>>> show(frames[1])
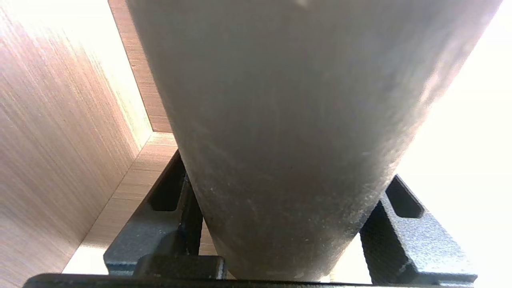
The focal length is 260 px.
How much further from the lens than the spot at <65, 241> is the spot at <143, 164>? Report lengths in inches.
It's 2.0 inches deeper.
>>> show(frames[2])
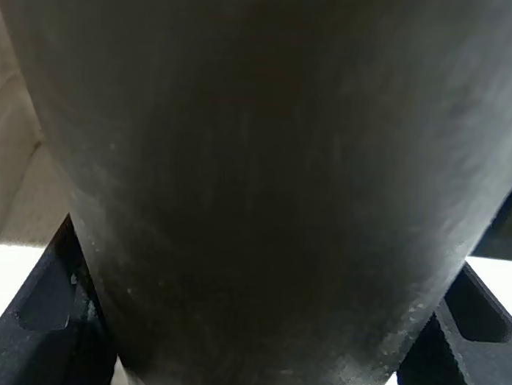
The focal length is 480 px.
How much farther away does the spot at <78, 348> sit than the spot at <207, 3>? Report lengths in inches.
About 1.6 inches further away.
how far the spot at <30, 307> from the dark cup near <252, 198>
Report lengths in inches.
Roughly 2.3 inches in a straight line.
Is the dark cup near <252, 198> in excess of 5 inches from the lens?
no
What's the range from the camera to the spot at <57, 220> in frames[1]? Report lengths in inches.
Roughly 4.2 inches from the viewpoint.
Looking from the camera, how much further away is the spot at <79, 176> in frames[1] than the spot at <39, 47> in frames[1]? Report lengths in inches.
The spot at <79, 176> in frames[1] is 1.0 inches farther back.
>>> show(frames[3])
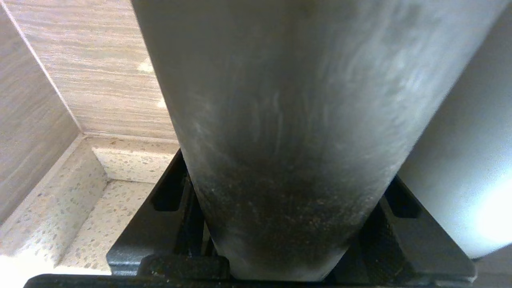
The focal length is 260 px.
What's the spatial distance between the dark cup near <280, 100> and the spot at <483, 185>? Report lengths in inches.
It comes to 4.3 inches.
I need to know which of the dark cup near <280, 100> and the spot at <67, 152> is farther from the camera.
The spot at <67, 152>.
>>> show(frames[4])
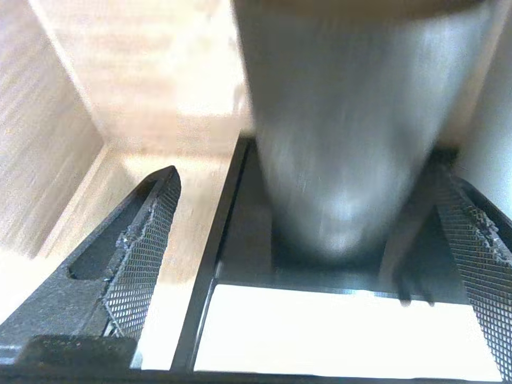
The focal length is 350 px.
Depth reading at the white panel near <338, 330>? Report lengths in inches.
The white panel near <338, 330> sits about 5.9 inches away.
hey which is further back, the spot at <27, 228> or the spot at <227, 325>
Probably the spot at <27, 228>.
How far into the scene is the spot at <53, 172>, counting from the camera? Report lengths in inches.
About 8.9 inches from the camera.
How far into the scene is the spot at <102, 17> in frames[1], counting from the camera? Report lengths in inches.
I'd say 4.9 inches.
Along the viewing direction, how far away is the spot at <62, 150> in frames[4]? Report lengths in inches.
I'd estimate 9.2 inches.
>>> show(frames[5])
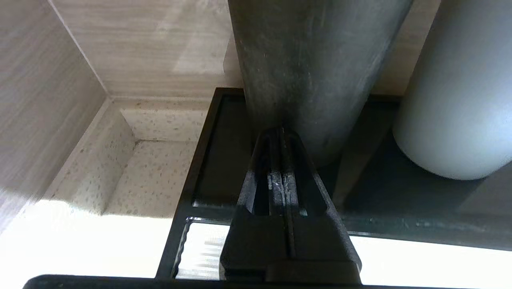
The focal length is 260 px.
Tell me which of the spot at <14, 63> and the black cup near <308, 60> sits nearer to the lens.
That would be the black cup near <308, 60>.
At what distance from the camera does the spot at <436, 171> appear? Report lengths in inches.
About 6.0 inches from the camera.
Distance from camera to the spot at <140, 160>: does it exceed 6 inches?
yes
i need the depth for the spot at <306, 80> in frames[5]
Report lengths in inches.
4.2 inches.
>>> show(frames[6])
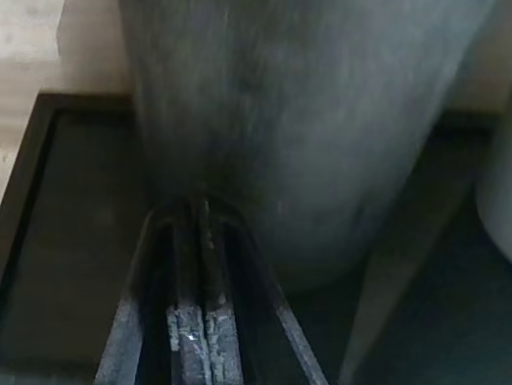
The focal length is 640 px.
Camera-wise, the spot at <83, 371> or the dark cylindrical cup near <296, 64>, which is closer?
The closer one is the dark cylindrical cup near <296, 64>.
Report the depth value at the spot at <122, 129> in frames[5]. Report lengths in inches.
9.8 inches.
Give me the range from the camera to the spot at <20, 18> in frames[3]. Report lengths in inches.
Around 6.5 inches.
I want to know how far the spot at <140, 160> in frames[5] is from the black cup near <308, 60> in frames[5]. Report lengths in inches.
I'd say 8.5 inches.
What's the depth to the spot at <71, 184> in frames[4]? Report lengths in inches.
The spot at <71, 184> in frames[4] sits about 9.6 inches away.
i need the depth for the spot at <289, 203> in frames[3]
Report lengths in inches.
Estimated at 2.6 inches.
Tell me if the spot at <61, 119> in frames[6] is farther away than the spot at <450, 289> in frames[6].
yes
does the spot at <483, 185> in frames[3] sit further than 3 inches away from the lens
yes
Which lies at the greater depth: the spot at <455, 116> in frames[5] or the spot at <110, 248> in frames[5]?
Probably the spot at <110, 248> in frames[5].
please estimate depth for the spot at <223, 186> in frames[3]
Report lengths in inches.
2.7 inches from the camera.
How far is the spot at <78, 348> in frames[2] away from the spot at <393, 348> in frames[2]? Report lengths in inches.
Close to 2.2 inches.
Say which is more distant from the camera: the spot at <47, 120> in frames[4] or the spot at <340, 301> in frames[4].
The spot at <47, 120> in frames[4], it's more distant.
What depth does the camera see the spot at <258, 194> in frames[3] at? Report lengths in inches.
About 2.6 inches from the camera.
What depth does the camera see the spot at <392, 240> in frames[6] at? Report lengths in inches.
6.9 inches or so.
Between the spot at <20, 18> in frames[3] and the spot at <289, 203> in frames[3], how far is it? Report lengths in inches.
I get 8.3 inches.
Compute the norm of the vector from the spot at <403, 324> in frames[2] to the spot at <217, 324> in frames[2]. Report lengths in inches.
Approximately 1.2 inches.
